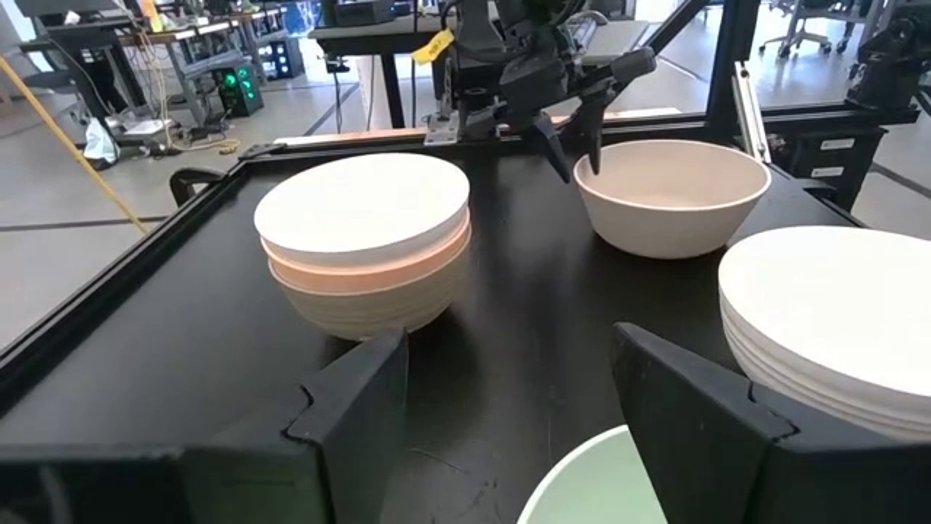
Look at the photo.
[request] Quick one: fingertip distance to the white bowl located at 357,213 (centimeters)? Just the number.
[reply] 26.0
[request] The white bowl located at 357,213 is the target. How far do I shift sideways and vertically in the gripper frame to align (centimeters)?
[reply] 9.3 to the left; 2.6 down
